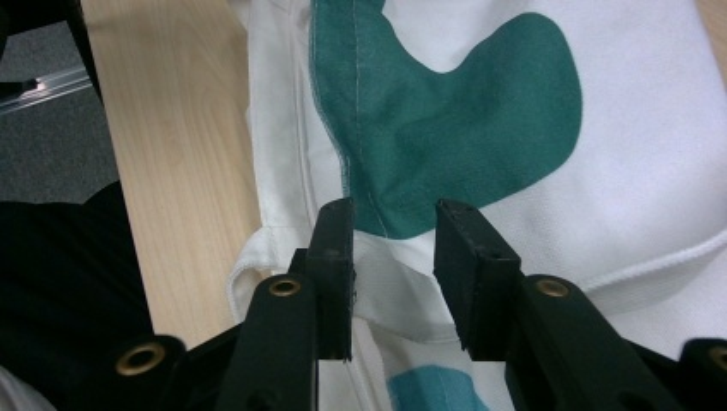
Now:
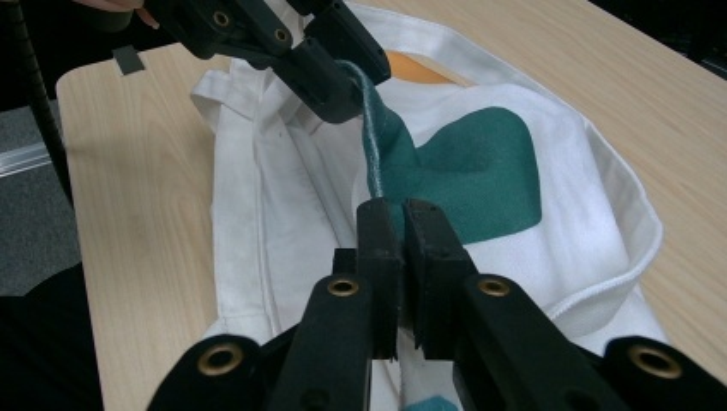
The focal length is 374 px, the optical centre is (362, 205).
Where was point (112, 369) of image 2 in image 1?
[154, 273]
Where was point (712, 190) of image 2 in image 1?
out of view
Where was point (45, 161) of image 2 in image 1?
[85, 84]
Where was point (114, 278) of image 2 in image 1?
[149, 184]
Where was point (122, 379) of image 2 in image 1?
[164, 284]
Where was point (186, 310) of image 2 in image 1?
[224, 219]
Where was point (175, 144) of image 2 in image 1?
[205, 44]
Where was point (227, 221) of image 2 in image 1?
[264, 124]
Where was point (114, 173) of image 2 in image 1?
[143, 76]
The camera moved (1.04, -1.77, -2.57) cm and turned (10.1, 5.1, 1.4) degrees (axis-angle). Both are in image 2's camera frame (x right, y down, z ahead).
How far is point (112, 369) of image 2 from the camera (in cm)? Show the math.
In image 1: (154, 273)
Lens distortion: small
With the camera's turn undone = (154, 273) rotated by (-10.1, -5.1, -1.4) degrees = (98, 357)
Shift in x = 98 − 112 = -14 px
Pixels from centre = 98 − 362 = -264 px
Depth = (focal length × move right − pixels from centre × move ahead) ÷ shift = (374 × 1.04 − (-264) × (-2.57)) ÷ (-14) = (388.96 − 678.48) ÷ (-14) = -289.52 ÷ (-14) = 20.7 cm
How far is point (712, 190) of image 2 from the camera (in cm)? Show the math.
In image 1: out of view, so can't triangulate
Depth by eye ≈ 29.9 cm
